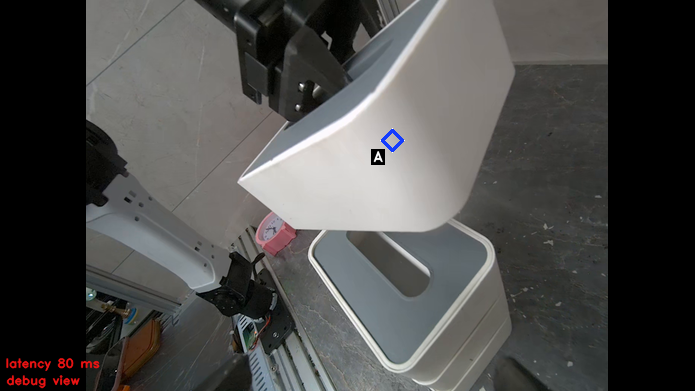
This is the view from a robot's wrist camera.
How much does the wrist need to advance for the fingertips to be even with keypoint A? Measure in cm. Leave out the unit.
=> 3
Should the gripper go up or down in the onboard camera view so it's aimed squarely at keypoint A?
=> up
